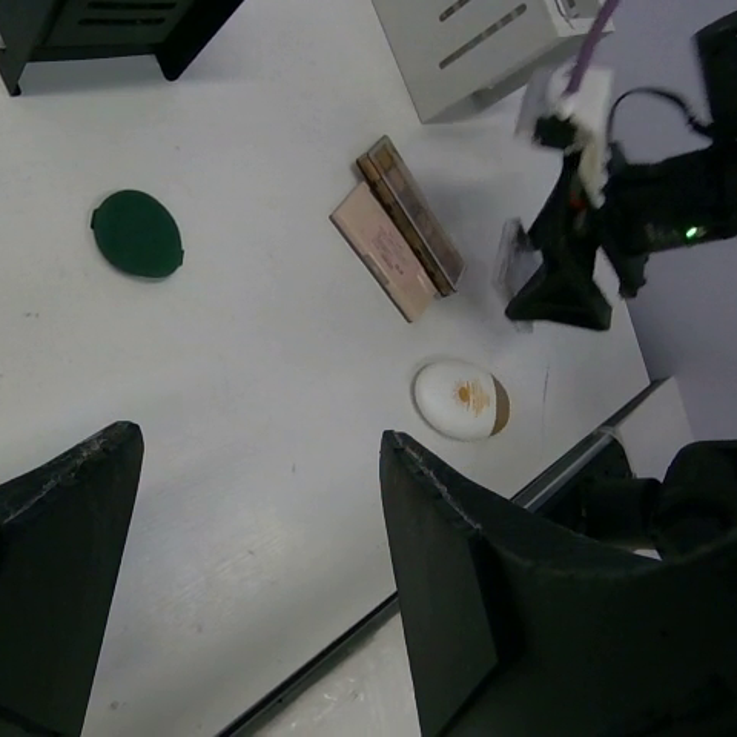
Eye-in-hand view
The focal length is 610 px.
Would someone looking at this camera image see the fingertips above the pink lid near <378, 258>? no
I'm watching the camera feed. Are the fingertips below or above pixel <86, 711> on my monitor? above
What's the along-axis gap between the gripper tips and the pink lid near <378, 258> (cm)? 26.7
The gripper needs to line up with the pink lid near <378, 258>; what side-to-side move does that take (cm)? right by 7.6
